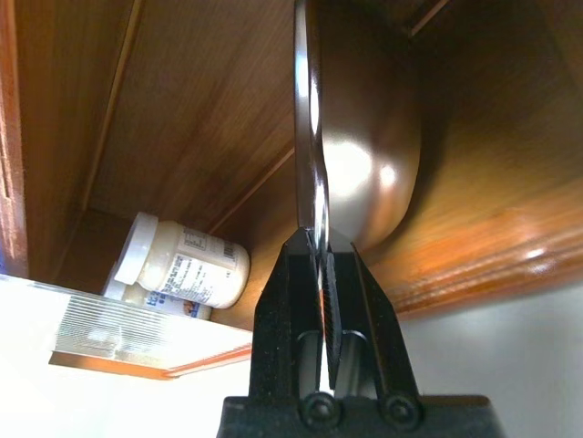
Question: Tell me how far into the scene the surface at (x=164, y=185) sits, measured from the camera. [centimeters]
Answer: Close to 37.7 cm.

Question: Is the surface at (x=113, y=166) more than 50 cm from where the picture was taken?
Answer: nope

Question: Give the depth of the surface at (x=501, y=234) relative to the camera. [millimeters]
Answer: 127 mm.

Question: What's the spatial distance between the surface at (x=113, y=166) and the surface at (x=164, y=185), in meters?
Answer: The distance is about 0.052 m.

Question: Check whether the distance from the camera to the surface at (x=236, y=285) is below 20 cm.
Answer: nope

